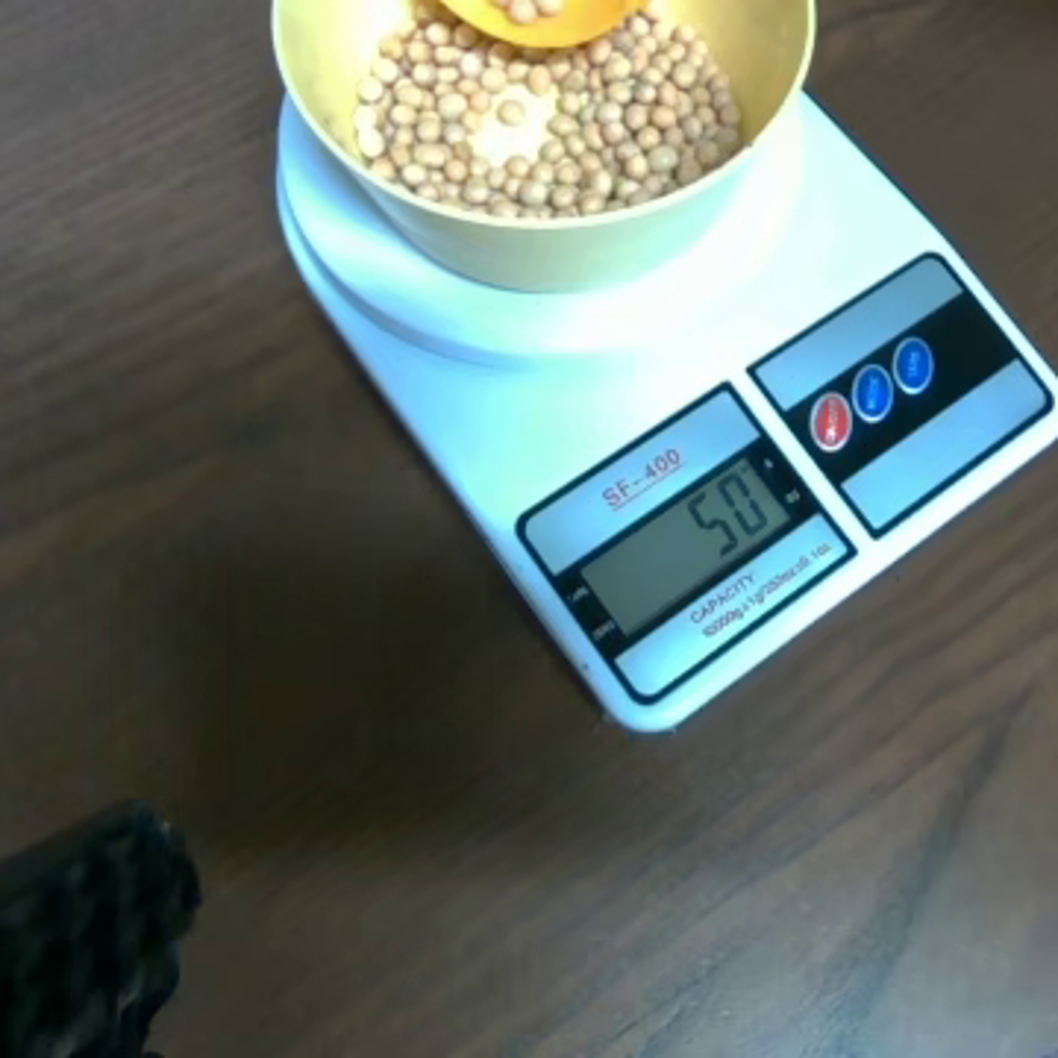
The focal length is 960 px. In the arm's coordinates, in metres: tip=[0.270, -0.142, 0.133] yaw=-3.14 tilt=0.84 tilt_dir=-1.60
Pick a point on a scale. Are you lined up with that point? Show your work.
Scale: pixel (812, 442)
Going straight down, the gripper lands at: (612, 894)
Gap right in the image ≈ 0.049 m
Gap up in the image ≈ 0.109 m
Image right, in the arm's axes = (cos(yaw), sin(yaw)) = (cos(-3.14), sin(-3.14)) = (-1.000, -0.002)
Image up, in the arm's axes = (-sin(yaw), cos(yaw)) = (0.002, -1.000)
Move = gap right × image right + gap up × image up = 0.049 × (-1.000, -0.002) + 0.109 × (0.002, -1.000) = (-0.049, -0.109) m
New position = tip + move = (0.270, -0.142) + (-0.049, -0.109) = (0.221, -0.251) m
Length of the move = √((-0.049)² + (-0.109)²) = 0.120 m
Lined up (within 0.02 m)? 0.120 ≥ 0.02, so no
